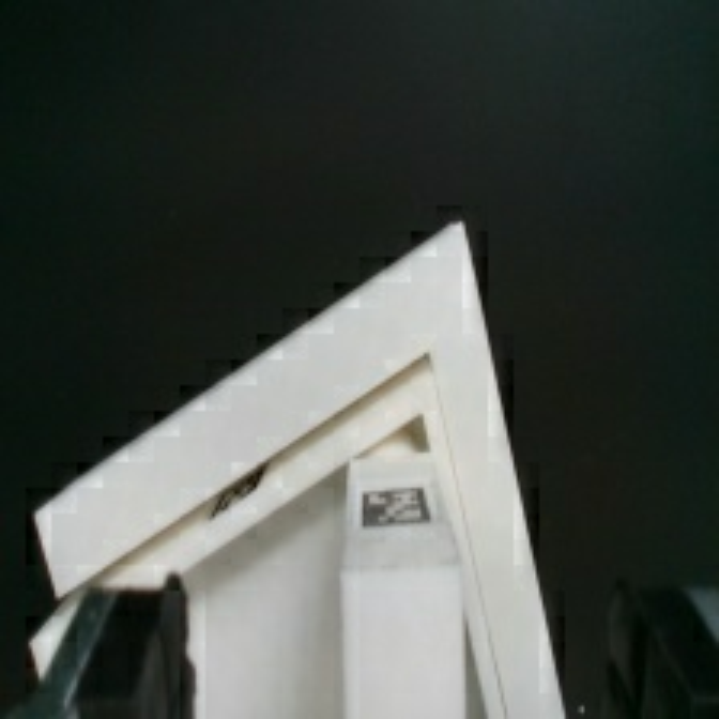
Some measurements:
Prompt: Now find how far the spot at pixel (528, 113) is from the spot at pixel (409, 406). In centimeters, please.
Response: 8.2

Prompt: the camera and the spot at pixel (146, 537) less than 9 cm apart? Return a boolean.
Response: false

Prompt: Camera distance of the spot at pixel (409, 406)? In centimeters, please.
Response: 18.0

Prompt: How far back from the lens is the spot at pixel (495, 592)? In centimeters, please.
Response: 18.4

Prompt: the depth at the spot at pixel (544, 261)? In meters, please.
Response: 0.203

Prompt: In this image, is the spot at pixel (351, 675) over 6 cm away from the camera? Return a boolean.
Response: true

